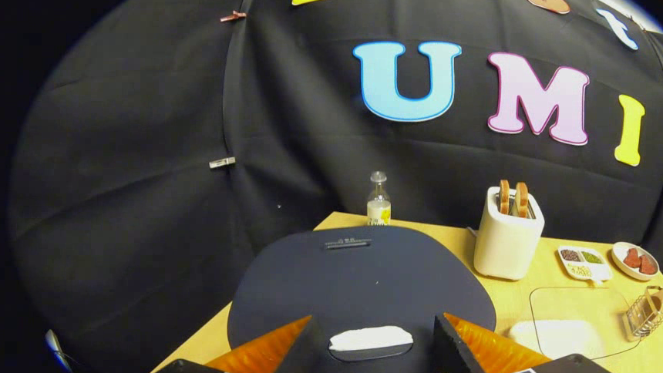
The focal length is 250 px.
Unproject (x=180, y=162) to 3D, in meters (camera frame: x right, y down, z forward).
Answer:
(-0.491, -0.105, 0.688)

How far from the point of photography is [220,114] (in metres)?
0.82

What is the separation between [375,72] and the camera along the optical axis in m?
0.67

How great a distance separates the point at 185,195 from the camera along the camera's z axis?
27.75 inches

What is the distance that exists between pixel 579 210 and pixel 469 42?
0.69 metres

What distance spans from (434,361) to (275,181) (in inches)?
32.43

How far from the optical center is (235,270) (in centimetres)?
87.6

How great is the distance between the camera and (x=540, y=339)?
19.5 cm

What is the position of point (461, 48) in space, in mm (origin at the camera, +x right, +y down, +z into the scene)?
(347, -484, 543)

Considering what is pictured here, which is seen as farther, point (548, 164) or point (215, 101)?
point (215, 101)

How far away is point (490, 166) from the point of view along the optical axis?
0.60m

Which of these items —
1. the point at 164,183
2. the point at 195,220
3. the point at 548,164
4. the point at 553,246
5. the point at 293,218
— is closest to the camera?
the point at 553,246

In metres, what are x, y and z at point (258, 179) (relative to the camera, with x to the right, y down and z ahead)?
(-0.267, -0.035, 0.876)

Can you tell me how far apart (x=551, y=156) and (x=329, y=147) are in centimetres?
69.3

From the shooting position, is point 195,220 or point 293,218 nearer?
point 195,220

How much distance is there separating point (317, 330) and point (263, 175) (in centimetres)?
79.9

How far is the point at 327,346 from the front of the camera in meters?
0.12

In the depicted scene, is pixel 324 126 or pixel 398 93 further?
pixel 324 126

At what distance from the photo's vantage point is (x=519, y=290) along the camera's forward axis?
1.132 ft

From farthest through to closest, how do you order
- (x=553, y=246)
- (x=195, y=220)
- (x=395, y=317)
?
1. (x=195, y=220)
2. (x=553, y=246)
3. (x=395, y=317)

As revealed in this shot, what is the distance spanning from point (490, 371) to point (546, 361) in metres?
0.03

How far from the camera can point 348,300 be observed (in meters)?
0.16

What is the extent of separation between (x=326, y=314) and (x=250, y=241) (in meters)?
0.85
